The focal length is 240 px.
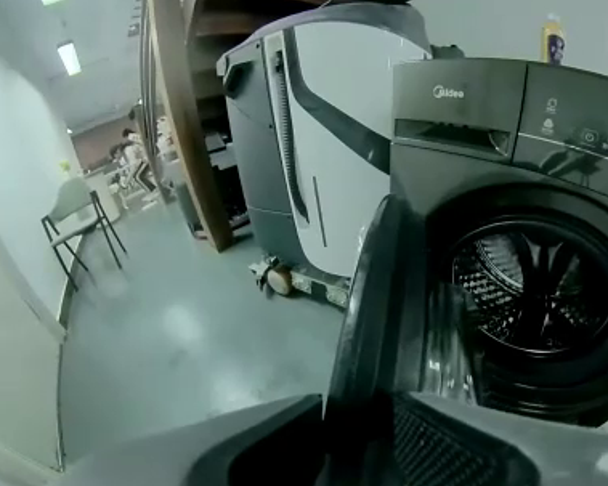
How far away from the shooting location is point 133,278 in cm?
158.5

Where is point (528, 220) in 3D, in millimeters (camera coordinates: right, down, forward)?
(300, -41, 244)

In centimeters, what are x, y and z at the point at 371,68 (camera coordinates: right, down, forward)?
(14.1, -42.2, 50.6)

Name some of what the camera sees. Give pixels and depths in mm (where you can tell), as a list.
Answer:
- door (374, 328): 100 mm
- washing machine (567, 127)

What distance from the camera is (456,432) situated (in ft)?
0.152

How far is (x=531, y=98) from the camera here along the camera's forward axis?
0.186m

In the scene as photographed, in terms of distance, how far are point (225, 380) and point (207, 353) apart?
17.3 cm

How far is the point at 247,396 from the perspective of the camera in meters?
0.755

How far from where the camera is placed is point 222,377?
0.839m

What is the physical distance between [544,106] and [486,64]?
0.087 m

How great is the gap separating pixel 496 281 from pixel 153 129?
3172 millimetres

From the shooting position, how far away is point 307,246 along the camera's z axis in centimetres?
84.8

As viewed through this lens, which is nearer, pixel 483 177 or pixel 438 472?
pixel 438 472

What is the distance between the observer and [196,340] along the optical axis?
3.339 feet

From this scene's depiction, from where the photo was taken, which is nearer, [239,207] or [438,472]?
[438,472]

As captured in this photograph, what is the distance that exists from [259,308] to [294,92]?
2.868 ft

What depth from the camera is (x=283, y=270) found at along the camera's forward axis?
107.9 centimetres

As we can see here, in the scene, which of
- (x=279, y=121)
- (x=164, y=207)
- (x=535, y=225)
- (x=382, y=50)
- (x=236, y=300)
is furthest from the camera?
(x=164, y=207)
